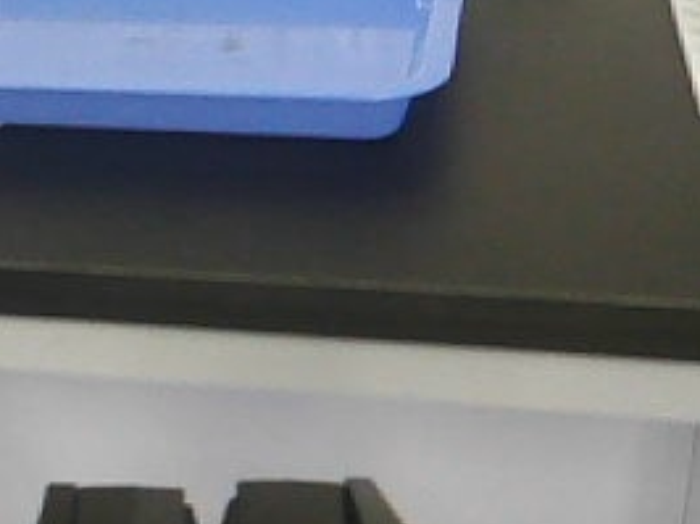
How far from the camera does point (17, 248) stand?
0.514 m

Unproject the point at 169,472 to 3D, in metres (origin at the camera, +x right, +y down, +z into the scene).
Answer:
(-0.141, 0.166, 1.017)

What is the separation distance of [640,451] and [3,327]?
56.4 centimetres

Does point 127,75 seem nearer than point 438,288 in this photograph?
No

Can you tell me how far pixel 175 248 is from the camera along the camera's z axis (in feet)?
1.682

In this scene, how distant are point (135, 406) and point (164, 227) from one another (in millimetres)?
491

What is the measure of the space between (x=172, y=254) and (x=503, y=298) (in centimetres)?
12.9

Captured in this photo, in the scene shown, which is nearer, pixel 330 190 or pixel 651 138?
pixel 330 190

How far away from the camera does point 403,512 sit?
1004mm

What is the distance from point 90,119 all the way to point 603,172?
234 millimetres

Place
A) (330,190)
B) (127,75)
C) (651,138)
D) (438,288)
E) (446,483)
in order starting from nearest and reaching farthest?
(438,288), (330,190), (651,138), (127,75), (446,483)

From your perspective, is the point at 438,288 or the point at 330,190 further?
the point at 330,190

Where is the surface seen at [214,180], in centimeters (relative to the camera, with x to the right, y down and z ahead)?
(-5.9, -3.6, 56.5)

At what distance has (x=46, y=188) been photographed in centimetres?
56.2

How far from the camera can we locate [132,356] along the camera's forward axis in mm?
522

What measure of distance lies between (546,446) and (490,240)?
47.4cm

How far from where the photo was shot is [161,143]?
0.600 metres

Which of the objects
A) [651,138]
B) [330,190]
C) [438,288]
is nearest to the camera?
[438,288]

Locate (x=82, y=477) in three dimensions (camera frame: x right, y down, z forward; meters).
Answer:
(-0.216, 0.176, 1.043)

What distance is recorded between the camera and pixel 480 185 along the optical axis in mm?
558

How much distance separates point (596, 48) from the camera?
693mm

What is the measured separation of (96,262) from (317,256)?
0.087 meters

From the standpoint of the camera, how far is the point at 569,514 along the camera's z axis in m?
0.988
